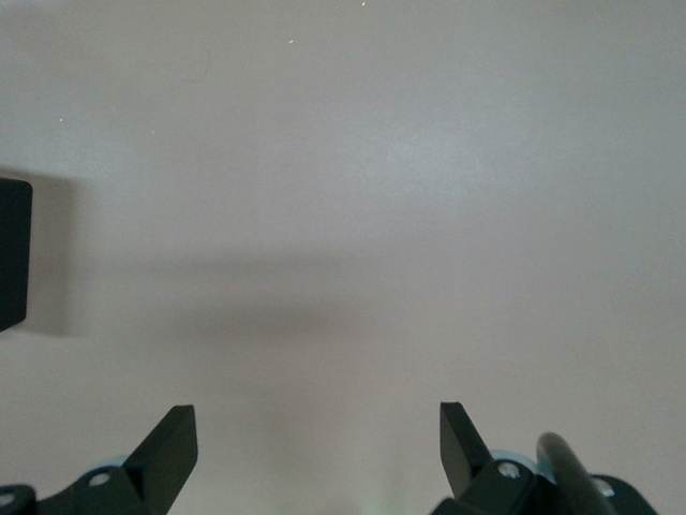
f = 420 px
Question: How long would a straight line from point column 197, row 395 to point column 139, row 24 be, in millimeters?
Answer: roughly 560 mm

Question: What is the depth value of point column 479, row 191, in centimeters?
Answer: roughly 60.3 cm

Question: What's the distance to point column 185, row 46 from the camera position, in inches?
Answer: roughly 23.2 in

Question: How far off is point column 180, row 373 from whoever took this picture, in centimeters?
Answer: roughly 65.3 cm

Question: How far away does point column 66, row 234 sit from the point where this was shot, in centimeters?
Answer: roughly 63.1 cm

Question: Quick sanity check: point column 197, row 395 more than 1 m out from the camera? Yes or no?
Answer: no

